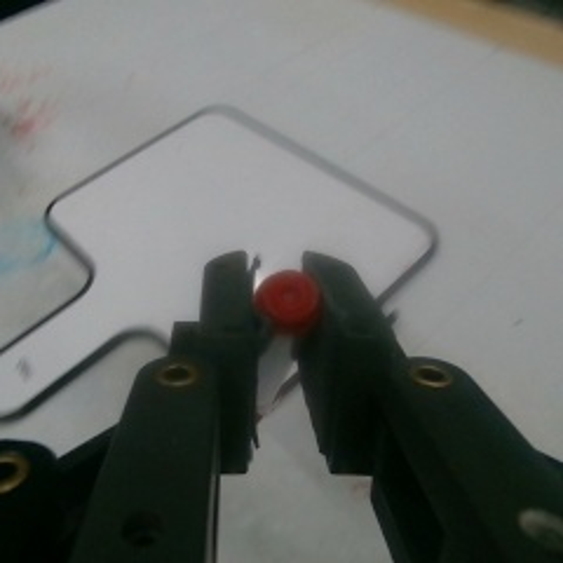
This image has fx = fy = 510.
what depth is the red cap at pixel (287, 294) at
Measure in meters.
Roughly 0.090m.
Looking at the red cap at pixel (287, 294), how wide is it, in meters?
I'd say 0.012m.
